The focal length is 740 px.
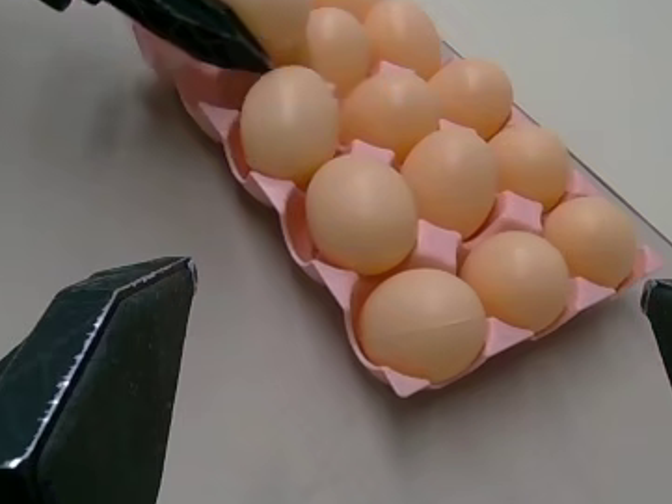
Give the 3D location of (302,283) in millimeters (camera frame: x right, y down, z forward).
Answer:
(-13, 12, 295)

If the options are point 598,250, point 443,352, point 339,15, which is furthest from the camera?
point 339,15

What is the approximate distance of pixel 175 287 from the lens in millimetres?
95

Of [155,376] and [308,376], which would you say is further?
[308,376]

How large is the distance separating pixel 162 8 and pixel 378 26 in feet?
0.400

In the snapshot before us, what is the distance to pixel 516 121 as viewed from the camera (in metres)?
0.370

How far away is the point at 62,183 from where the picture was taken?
30.4 centimetres

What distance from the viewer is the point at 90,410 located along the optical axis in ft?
0.217

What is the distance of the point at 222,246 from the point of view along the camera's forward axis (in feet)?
0.985

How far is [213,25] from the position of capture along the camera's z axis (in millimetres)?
278

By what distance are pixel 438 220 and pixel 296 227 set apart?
0.180ft

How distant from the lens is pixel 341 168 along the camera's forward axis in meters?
0.267

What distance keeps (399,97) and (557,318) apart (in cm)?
11.1

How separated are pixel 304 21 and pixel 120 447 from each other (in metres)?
0.269

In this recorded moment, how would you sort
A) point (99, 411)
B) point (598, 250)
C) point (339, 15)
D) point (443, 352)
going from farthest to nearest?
point (339, 15), point (598, 250), point (443, 352), point (99, 411)

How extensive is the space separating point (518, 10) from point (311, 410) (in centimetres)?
35.8

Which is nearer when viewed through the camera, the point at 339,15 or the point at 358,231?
the point at 358,231

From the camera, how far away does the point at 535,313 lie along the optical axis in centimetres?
25.6

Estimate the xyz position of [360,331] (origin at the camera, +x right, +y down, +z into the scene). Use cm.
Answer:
(0.8, 2.7, 25.1)

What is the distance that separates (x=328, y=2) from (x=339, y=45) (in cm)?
5.2

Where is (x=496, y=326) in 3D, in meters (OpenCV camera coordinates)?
(0.055, 0.025, 0.251)

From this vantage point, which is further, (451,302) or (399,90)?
(399,90)

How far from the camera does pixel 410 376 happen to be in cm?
23.7
